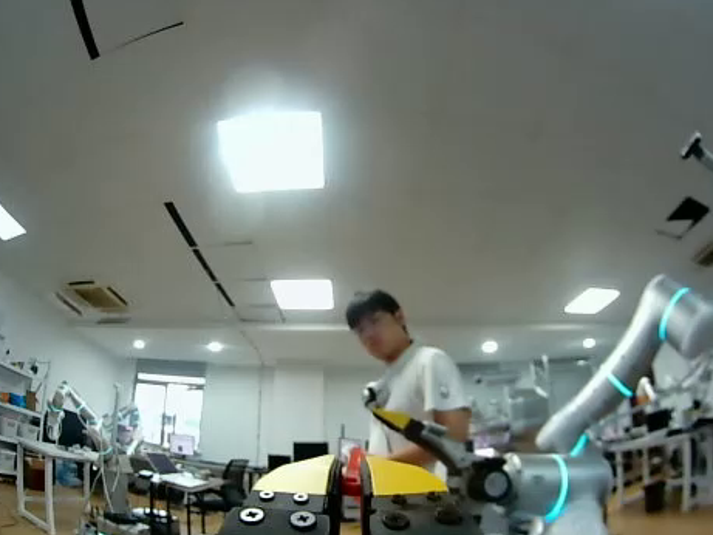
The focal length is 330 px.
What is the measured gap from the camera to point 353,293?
3.401 meters

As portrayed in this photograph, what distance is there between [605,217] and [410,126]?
1.935 meters

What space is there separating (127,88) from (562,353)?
6.780 m

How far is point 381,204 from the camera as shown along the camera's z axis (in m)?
2.305

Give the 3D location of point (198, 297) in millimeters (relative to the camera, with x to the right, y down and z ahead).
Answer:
(-1748, 289, 3336)

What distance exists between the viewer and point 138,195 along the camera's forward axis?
6.485 ft

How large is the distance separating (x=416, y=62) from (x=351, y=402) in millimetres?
4709

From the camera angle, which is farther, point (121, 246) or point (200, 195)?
point (121, 246)

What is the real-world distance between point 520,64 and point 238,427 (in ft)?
18.166

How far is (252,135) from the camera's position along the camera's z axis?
1.686 m

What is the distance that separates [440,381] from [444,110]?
57.99 inches

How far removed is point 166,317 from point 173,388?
1865 millimetres

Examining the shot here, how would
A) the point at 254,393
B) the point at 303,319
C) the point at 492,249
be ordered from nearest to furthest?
the point at 492,249 → the point at 303,319 → the point at 254,393

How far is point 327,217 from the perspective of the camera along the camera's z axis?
240.0 centimetres

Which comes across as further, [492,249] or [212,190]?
[492,249]

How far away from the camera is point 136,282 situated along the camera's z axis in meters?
2.939

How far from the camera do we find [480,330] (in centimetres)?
411.2

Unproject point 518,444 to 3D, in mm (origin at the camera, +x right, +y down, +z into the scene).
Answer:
(1212, 1256, 1936)

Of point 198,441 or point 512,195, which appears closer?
point 512,195

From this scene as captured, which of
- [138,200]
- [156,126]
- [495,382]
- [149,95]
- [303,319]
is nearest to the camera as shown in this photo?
[149,95]

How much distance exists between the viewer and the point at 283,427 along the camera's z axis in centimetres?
458.2

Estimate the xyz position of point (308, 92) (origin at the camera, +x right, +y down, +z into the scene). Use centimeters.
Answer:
(-24.4, -93.2, 153.6)

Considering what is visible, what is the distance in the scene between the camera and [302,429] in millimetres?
4593
